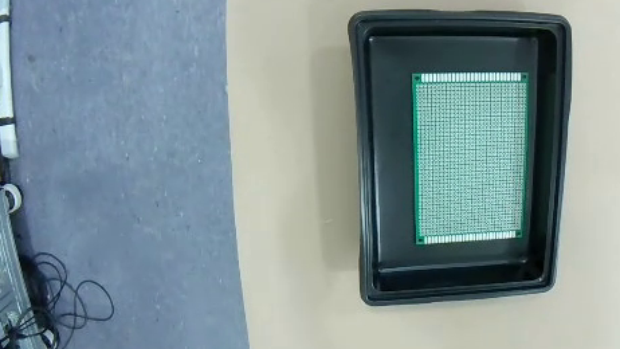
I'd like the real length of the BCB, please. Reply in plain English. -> 11.8 cm or so.
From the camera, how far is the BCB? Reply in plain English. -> It's about 32.5 cm away.
